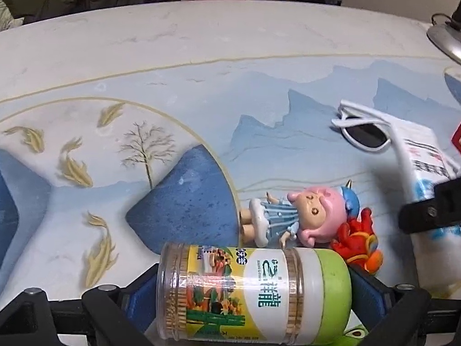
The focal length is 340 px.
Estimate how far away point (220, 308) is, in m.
0.124
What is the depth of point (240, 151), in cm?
25.8
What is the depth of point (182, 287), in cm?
12.4
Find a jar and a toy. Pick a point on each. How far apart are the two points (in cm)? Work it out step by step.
Jar: at (291, 296), depth ≈ 12.6 cm
Toy: at (357, 242), depth ≈ 18.5 cm
Offset in the image plane ≈ 4.5 cm
Depth offset = 18.5 − 12.6 = 5.9 cm
Straight-line distance = √(offset in the image plane² + depth offset²) = √(4.5² + 5.9²) = 7.4 cm
